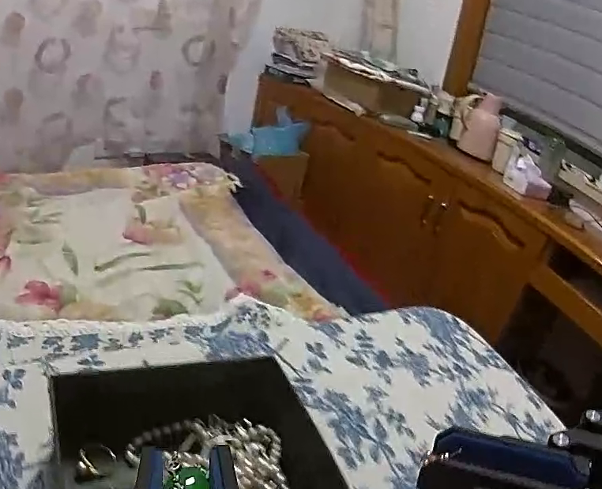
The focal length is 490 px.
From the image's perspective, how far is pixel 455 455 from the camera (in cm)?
15.7

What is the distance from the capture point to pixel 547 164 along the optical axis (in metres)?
1.554

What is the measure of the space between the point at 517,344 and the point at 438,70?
1.169 meters

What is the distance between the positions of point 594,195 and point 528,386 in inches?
54.58

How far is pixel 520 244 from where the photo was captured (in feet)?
4.339

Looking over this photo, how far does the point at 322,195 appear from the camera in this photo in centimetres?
197.3

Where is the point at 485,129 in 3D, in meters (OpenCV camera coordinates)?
(0.667, -0.426, 1.623)

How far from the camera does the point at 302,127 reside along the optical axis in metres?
2.011

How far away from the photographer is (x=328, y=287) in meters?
1.053

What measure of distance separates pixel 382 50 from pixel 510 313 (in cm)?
129.8

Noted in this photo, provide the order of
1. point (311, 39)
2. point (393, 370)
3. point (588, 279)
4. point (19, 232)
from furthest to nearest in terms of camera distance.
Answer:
point (311, 39), point (588, 279), point (19, 232), point (393, 370)

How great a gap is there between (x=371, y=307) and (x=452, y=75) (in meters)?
1.330

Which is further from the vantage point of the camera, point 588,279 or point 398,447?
point 588,279

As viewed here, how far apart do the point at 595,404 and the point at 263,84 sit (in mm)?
1947

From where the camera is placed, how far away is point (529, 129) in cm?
171.8

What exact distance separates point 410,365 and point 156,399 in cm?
23.8

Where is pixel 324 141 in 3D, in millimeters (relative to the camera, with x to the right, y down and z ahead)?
(105, -416, 1950)

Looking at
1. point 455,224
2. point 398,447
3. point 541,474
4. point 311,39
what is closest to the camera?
point 541,474

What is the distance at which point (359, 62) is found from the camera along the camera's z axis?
1.798 metres

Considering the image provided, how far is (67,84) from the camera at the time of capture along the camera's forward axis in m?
1.752

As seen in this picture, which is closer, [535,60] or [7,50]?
[7,50]

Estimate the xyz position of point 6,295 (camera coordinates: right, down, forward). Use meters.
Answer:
(-0.510, 0.074, 0.736)

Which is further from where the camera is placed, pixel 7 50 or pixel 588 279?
pixel 7 50
